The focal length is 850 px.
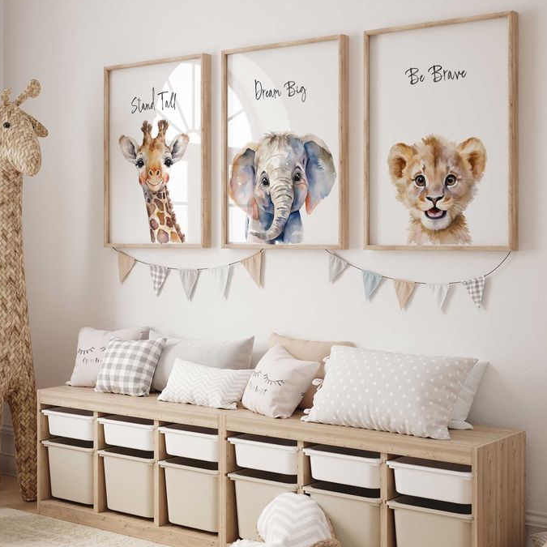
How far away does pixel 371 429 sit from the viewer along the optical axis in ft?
9.27

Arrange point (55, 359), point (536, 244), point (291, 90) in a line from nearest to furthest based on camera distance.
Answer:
point (536, 244)
point (291, 90)
point (55, 359)

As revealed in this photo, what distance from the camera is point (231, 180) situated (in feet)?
11.7

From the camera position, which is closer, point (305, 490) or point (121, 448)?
point (305, 490)

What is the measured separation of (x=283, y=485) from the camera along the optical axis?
3.01m

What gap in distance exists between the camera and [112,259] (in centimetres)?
398

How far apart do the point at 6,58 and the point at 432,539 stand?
3.14m

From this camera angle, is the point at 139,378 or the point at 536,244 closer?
the point at 536,244

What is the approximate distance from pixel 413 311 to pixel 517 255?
436mm

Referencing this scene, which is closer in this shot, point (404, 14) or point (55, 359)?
point (404, 14)

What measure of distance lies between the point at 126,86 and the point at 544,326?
2.14 metres

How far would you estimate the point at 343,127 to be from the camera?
10.6 ft

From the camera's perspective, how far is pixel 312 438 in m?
2.91

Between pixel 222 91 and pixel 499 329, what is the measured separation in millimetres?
1510

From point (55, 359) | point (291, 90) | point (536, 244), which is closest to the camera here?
point (536, 244)

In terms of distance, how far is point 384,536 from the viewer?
277 centimetres

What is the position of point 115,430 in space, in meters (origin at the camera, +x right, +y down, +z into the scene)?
(-0.63, 0.63, 3.42)

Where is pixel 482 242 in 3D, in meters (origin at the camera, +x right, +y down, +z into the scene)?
(0.73, -0.11, 2.96)

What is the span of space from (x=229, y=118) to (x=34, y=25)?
4.37 ft

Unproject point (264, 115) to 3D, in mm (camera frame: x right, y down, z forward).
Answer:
(-36, -642, 3453)

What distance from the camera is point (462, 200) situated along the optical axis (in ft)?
9.86

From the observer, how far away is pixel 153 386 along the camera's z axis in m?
3.58

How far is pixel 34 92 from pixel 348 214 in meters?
1.53
